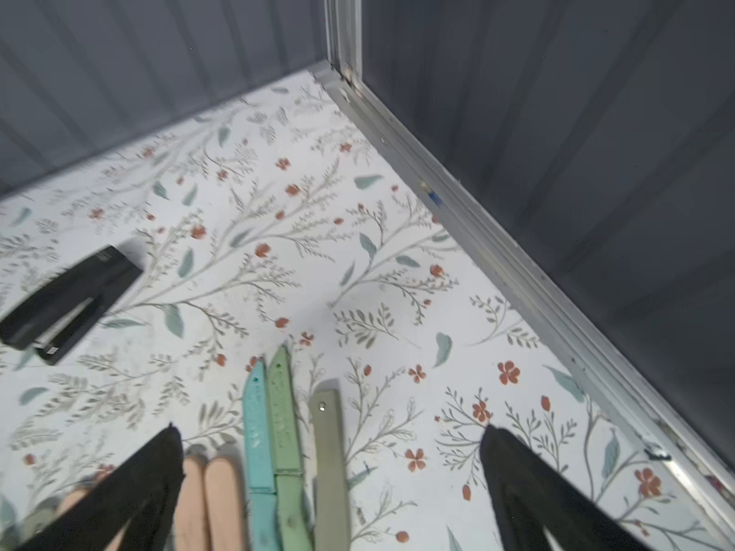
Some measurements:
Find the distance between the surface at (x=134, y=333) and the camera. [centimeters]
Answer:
26.0 centimeters.
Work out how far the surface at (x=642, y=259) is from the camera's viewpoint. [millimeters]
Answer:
252 millimeters.
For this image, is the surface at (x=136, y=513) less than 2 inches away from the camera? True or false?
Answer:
False.
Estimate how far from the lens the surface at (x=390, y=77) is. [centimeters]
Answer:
41.9 centimeters.
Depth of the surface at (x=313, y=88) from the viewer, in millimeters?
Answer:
418 millimeters.
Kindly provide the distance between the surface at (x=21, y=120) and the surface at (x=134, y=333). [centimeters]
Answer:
29.9 centimeters.
